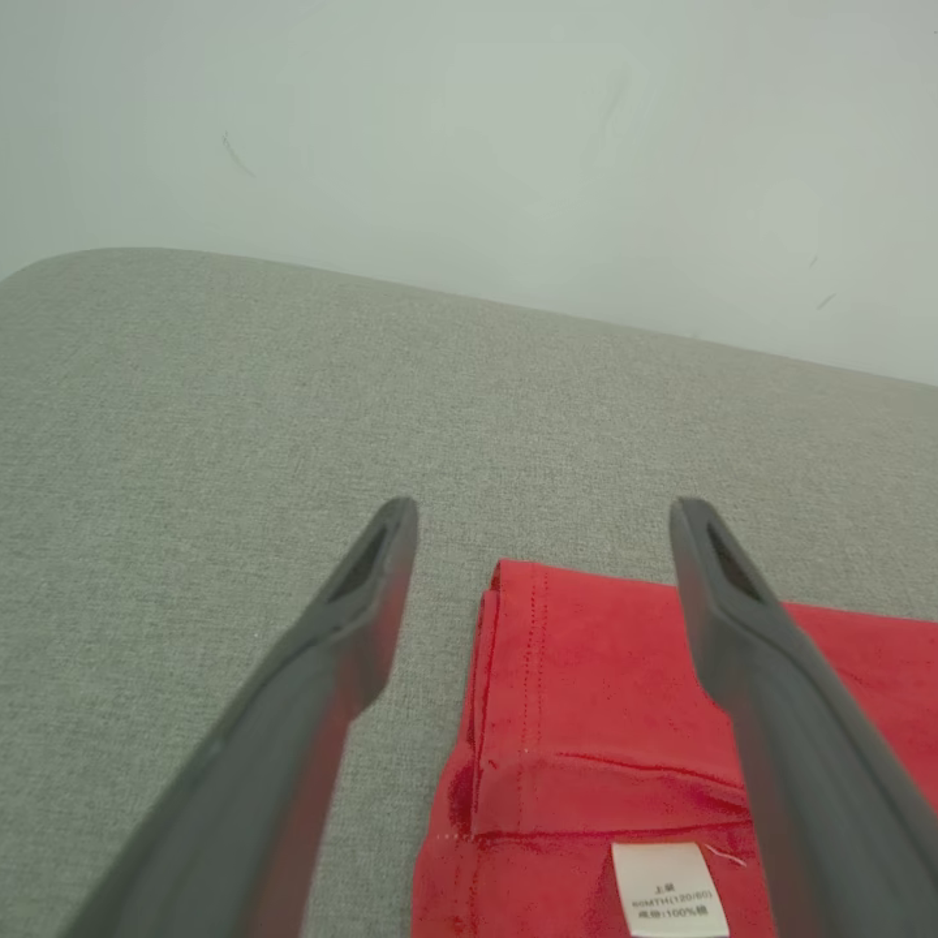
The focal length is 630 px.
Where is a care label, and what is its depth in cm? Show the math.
Pixel: (668, 894)
Edges: (619, 890), (714, 890)
Apparent span = 714 - 619 = 95 px
Physical span: about 2.5 cm
Distance = focal length * physical span / apparent span = 630 * 2.5 / 95 = 16.6 cm
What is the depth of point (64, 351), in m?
0.315
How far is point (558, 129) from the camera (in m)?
0.534
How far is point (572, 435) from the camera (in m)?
0.324
